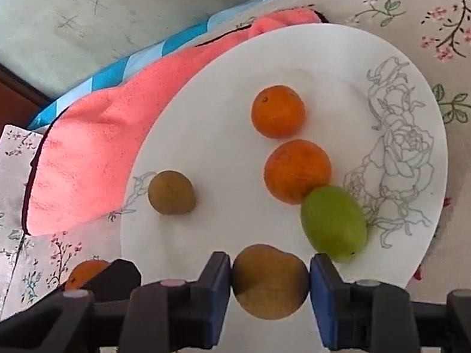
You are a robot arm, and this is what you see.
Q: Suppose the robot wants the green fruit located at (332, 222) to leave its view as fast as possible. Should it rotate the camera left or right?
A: left
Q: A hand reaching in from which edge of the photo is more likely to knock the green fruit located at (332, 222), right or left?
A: right
